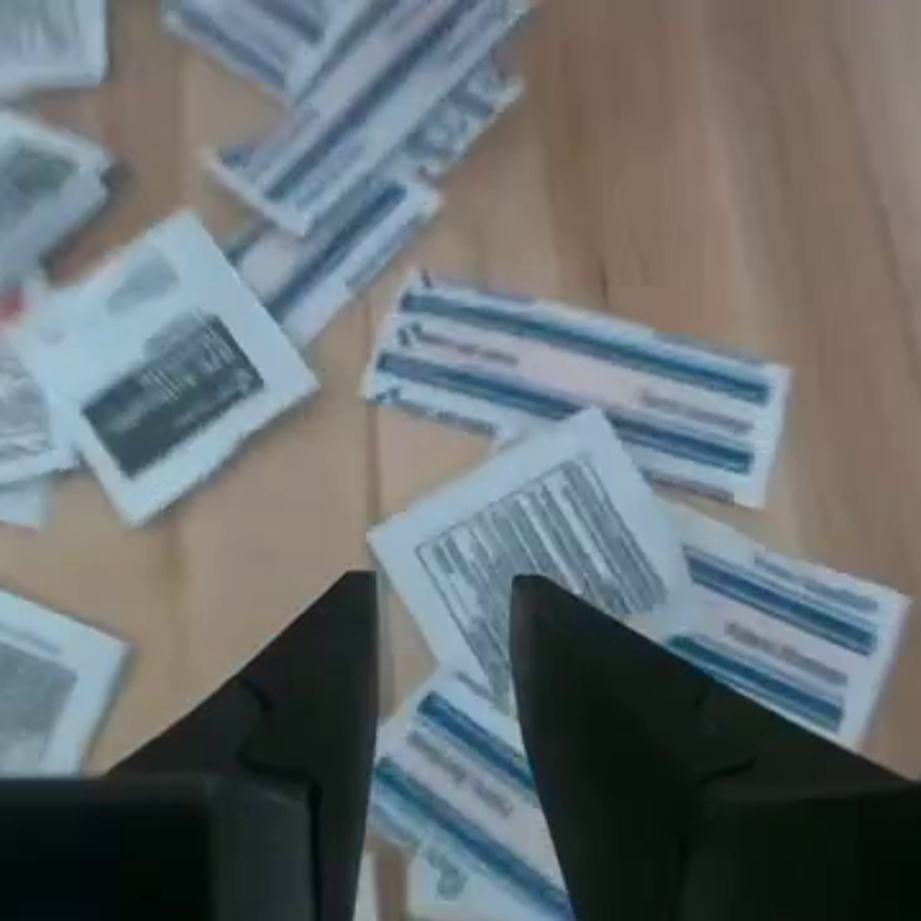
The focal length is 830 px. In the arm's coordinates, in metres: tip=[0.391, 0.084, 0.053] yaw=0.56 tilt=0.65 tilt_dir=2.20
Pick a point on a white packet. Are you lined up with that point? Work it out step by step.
White packet: at (441, 615)
Spot straight below the gripper: (432, 642)
Error right in the picture ≈ 0.001 m
Error up in the picture ≈ 0.006 m
Picture right, in the arm's axes = (cos(yaw), sin(yaw)) = (cos(0.56), sin(0.56)) = (0.847, 0.531)
Picture up, in the arm's axes = (-sin(yaw), cos(yaw)) = (-0.531, 0.847)
Move = error right × picture right + error up × picture up = 0.001 × (0.847, 0.531) + 0.006 × (-0.531, 0.847) = (-0.002, 0.006) m
New position = tip + move = (0.391, 0.084) + (-0.002, 0.006) = (0.389, 0.090) m
Length of the move = √((-0.002)² + 0.006²) = 0.006 m
Lined up (within 0.02 m)? 0.006 < 0.02, so yes
